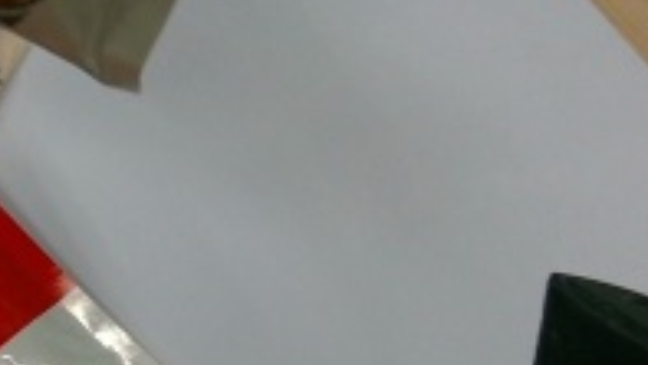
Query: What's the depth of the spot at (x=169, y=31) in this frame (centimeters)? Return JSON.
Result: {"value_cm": 31}
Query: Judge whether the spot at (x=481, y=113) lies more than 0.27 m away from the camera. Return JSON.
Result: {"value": true}
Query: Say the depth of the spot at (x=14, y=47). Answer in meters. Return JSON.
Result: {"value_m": 0.27}
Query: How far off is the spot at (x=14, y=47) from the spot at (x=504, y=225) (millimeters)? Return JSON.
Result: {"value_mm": 216}
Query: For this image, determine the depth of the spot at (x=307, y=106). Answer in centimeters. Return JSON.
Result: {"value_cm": 32}
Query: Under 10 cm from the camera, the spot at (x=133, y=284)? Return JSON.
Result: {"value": false}
